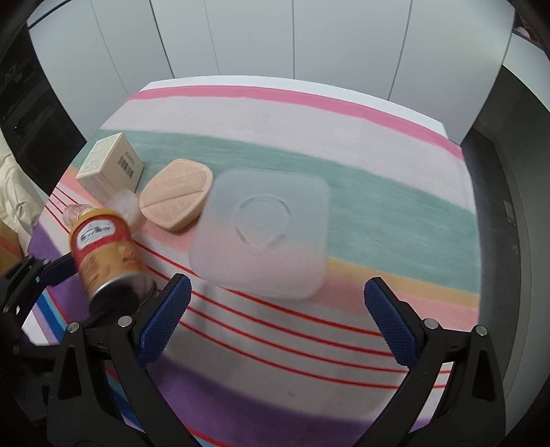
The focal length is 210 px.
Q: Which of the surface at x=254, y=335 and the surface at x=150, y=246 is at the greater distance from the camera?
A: The more distant is the surface at x=150, y=246.
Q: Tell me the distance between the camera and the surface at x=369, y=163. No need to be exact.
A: I'd say 18cm.
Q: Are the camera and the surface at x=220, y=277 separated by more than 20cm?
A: No
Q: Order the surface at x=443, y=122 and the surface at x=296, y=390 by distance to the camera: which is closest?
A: It's the surface at x=296, y=390.
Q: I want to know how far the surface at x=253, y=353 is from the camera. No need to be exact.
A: It's about 11cm away.
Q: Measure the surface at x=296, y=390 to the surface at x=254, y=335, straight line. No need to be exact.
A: Straight line: 5cm.
